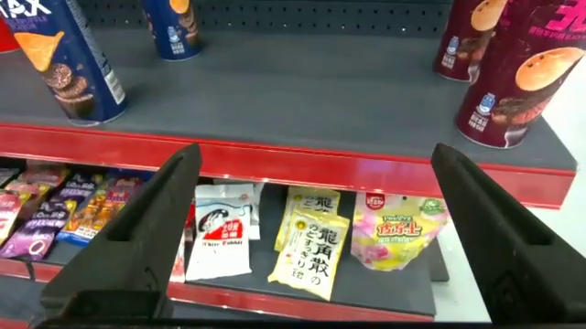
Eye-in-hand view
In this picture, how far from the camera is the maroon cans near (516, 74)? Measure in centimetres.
~24.9cm
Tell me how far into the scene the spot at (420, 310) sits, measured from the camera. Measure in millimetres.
~614mm
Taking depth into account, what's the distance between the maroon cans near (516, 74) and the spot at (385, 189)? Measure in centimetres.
~14.6cm
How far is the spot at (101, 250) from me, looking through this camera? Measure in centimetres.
~7.7cm
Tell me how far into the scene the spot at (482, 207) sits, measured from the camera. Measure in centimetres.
~9.5cm
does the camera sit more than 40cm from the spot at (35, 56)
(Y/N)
N
